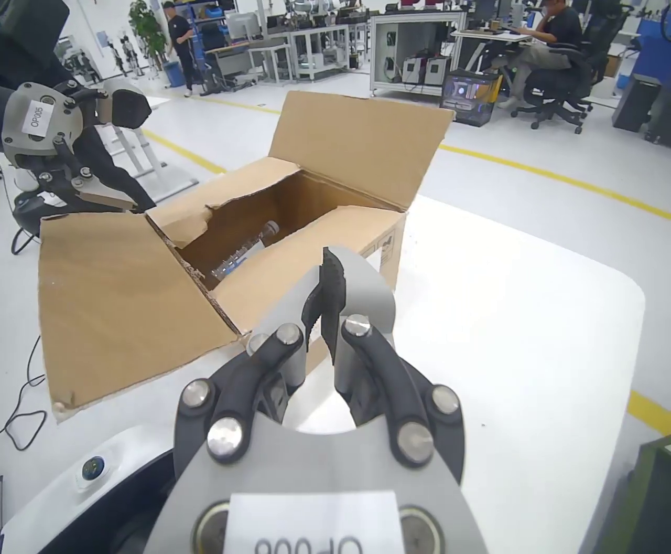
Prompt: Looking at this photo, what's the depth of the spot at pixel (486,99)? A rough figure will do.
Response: Approximately 224 cm

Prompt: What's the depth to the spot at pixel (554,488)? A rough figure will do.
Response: Approximately 23 cm

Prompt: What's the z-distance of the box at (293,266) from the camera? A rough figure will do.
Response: Approximately 27 cm

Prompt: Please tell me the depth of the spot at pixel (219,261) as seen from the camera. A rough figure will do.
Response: Approximately 43 cm

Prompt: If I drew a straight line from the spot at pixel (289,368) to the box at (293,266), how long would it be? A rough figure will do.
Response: Approximately 19 cm

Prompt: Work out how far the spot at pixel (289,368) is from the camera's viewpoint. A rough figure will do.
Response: Approximately 8 cm

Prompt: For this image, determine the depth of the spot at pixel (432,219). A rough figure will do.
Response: Approximately 54 cm

